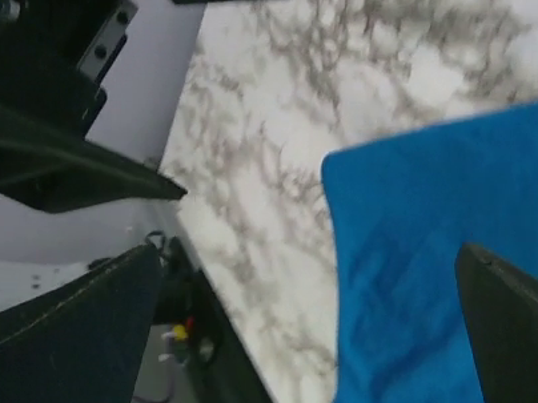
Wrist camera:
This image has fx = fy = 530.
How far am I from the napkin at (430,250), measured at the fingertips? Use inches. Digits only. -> 9.8
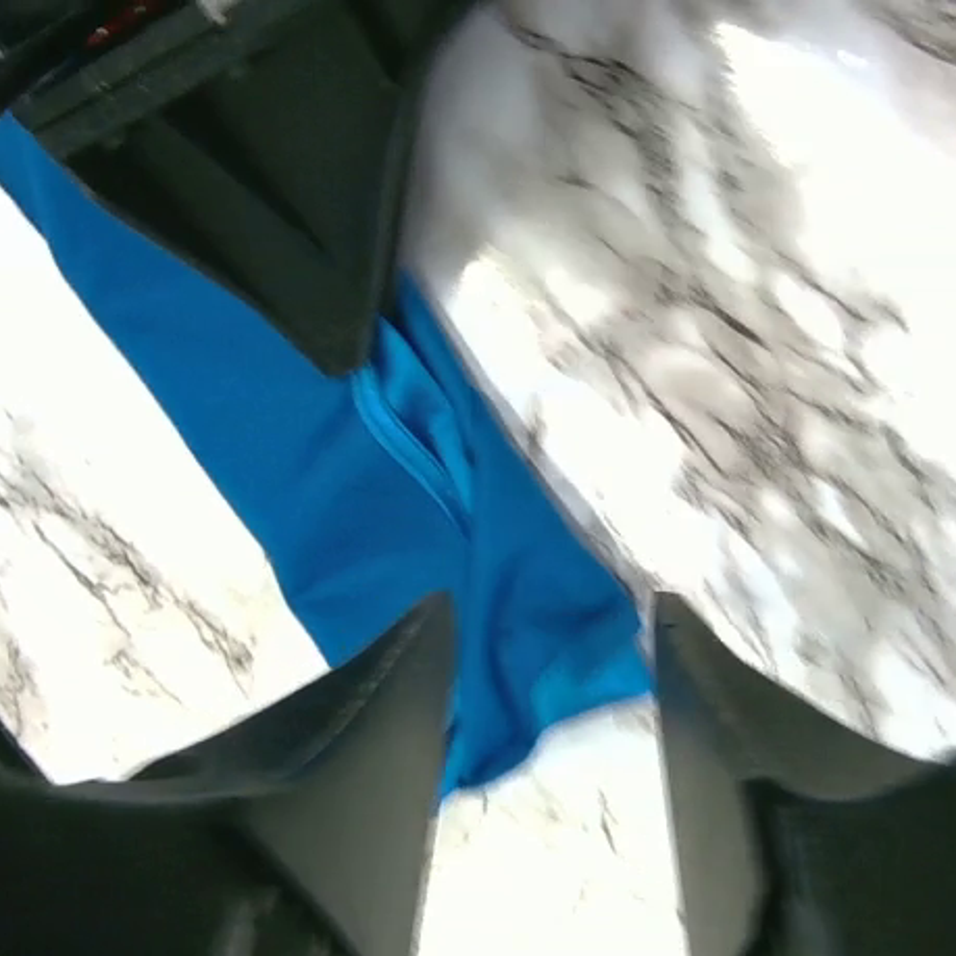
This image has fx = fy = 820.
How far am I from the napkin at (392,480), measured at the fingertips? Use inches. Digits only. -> 3.7
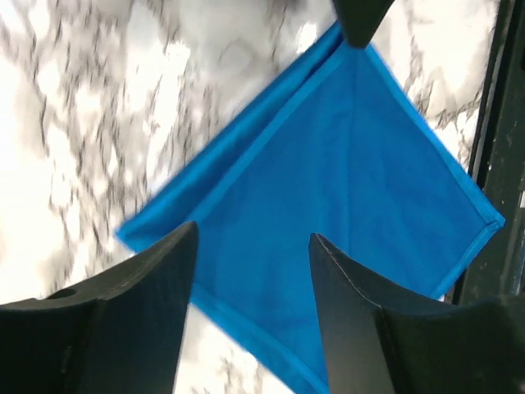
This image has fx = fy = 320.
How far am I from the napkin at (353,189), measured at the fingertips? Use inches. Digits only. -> 5.6
